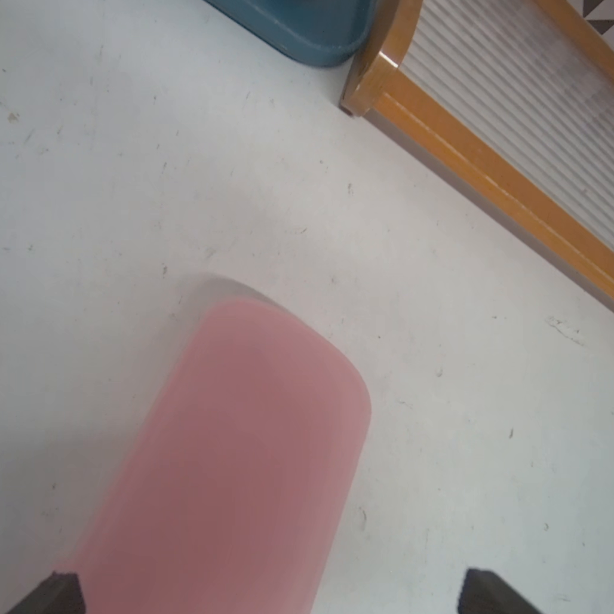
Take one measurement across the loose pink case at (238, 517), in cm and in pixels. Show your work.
True size ≈ 8.1 cm
Endpoints: (117, 478), (331, 547)
Size in the image = sqrt((331 - 117)^2 + (547 - 478)^2) = 225 px
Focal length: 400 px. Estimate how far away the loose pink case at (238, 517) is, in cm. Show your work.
Depth = focal length * true size / size in the image = 400 * 8.1 / 225 = 14.4 cm
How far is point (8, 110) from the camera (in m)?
0.142
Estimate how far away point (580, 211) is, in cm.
25.0
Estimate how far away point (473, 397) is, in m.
0.200
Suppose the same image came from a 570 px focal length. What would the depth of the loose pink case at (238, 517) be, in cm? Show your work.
Depth = focal length * true size / size in the image = 570 * 8.1 / 225 = 20.5 cm
